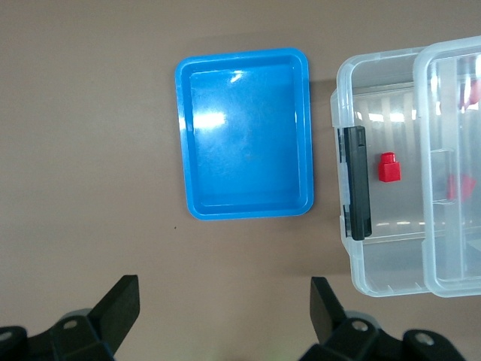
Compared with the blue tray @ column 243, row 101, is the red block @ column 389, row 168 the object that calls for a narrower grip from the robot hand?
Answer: Yes
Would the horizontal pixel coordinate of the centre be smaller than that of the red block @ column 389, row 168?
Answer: Yes
